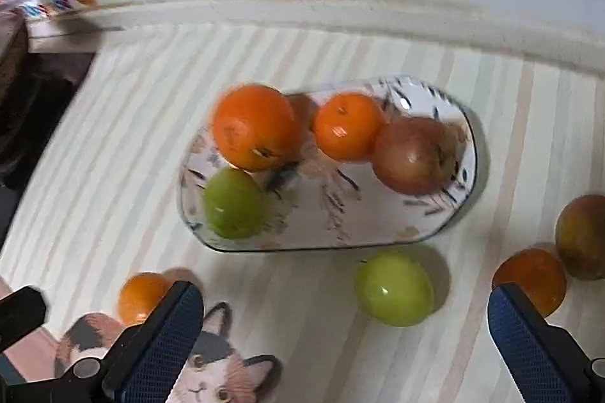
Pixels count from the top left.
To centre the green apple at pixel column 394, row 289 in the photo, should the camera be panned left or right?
right
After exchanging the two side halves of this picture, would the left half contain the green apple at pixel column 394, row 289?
yes
